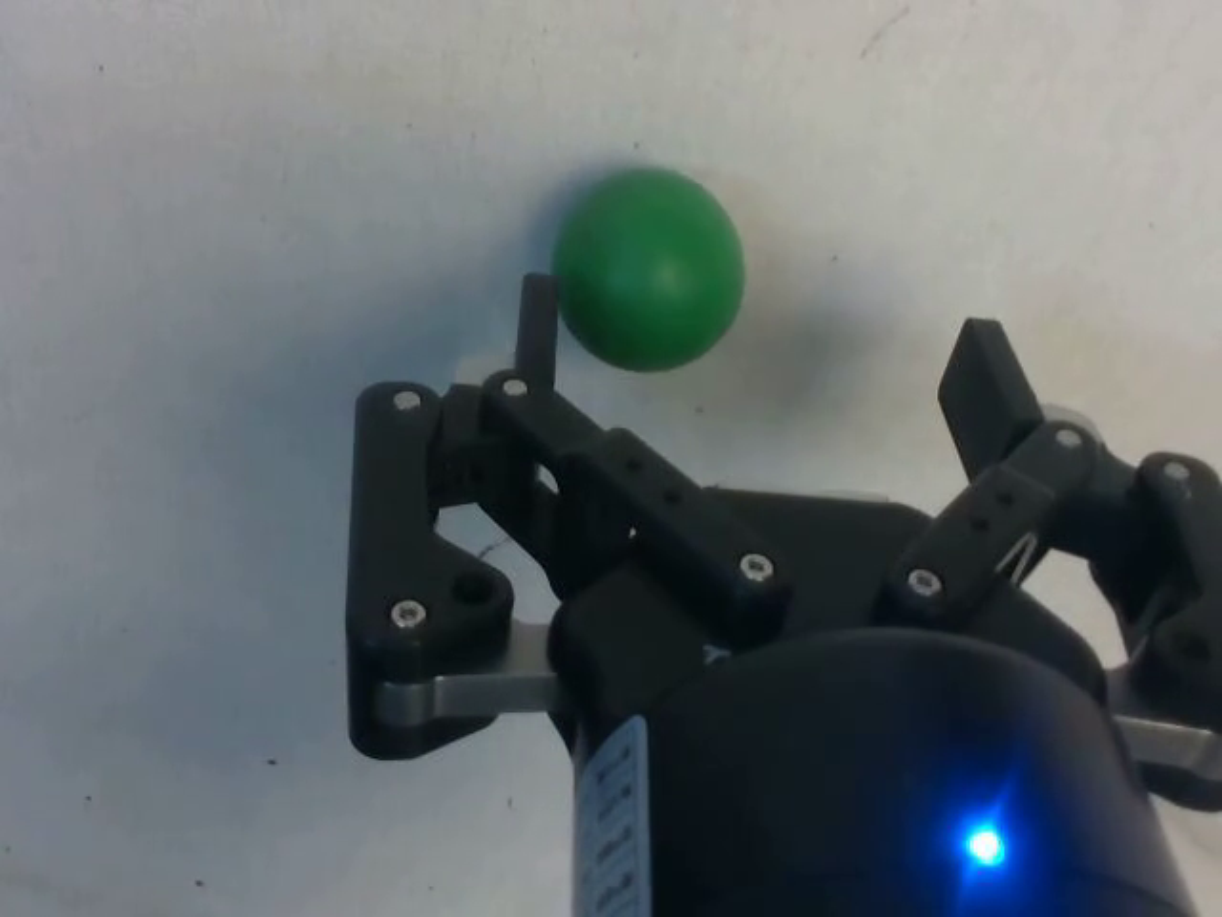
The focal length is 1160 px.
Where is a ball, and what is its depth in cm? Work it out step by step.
Location: (650, 268)
Opposite edges: (630, 168), (668, 369)
Size in the image = sqrt((668 - 630)^2 + (369 - 168)^2) = 205 px
Physical size ≈ 4.2 cm
Depth = focal length * physical size / size in the image = 1160 * 4.2 / 205 = 23.8 cm
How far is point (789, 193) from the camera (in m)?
0.27
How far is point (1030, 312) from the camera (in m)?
0.29
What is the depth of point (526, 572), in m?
0.35
